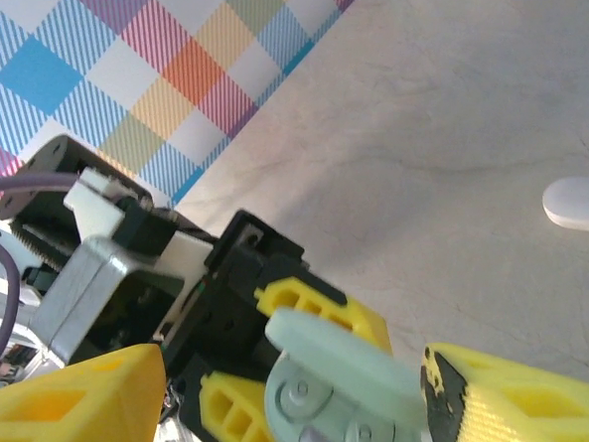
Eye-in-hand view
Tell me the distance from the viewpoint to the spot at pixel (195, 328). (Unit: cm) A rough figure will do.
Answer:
17 cm
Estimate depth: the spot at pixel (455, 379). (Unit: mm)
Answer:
76 mm
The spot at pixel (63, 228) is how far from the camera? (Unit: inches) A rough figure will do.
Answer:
8 in
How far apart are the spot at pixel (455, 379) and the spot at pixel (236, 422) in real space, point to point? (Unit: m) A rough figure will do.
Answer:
0.11 m
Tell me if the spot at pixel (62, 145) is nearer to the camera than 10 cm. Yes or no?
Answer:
No
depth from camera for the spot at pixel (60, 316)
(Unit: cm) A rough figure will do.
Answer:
12 cm
